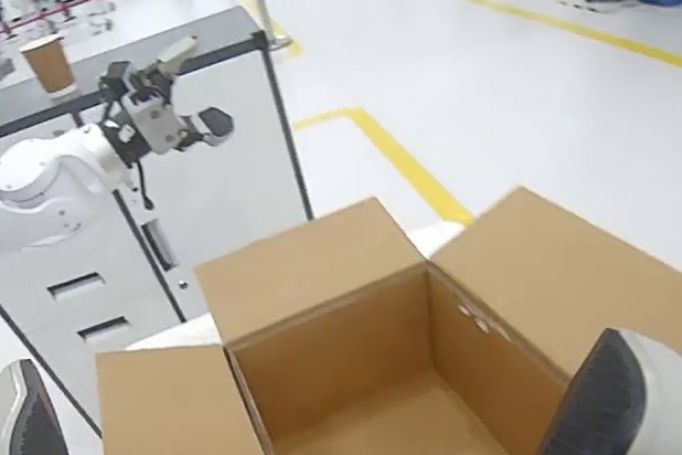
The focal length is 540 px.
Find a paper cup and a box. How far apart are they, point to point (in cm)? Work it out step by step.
Paper cup: at (49, 69), depth ≈ 93.1 cm
Box: at (334, 332), depth ≈ 55.8 cm
Offset across the image ≈ 65.9 cm
Depth offset = 93.1 - 55.8 = 37.3 cm
Total distance = √(offset across the image² + depth offset²) = √(65.9² + 37.3²) = 75.7 cm
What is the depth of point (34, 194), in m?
0.593
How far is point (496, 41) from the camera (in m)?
3.061
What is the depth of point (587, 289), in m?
0.430
